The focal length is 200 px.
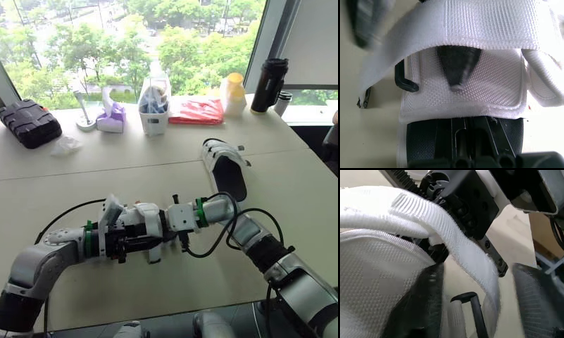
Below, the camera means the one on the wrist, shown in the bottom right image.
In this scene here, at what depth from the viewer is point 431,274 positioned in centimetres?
9.2

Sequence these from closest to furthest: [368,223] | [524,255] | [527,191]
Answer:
1. [368,223]
2. [527,191]
3. [524,255]

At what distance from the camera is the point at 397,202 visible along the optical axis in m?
0.079

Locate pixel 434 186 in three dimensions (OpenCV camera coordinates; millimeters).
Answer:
(-11, -45, 135)

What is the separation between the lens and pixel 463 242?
87mm

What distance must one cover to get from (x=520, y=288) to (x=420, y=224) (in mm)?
53

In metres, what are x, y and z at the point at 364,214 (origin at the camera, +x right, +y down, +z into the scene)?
(-0.031, -0.014, 0.071)

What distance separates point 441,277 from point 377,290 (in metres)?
0.030

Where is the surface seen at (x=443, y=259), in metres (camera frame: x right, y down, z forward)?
(-0.005, 0.003, 0.116)

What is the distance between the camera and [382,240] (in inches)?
3.78

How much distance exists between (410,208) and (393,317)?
0.041 metres

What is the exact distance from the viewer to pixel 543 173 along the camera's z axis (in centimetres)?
7.9

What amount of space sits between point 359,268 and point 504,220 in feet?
0.930

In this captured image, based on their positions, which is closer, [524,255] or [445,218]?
[445,218]

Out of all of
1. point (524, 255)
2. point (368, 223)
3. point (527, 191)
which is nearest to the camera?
point (368, 223)

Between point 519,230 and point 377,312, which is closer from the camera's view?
point 377,312

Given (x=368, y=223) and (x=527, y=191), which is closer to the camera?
(x=368, y=223)

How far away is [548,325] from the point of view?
0.059 metres

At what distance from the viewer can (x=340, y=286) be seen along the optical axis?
85 millimetres

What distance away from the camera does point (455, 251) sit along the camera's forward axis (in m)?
0.081

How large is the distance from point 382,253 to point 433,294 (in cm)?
3.8

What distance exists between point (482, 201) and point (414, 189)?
47 mm

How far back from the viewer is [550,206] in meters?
0.088
